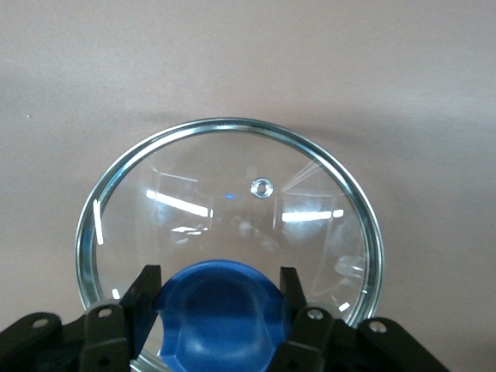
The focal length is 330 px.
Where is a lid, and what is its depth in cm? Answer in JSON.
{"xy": [242, 191], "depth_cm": 26.3}
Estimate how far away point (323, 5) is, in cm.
25.1
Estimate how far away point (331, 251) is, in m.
0.268
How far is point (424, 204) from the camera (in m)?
0.275
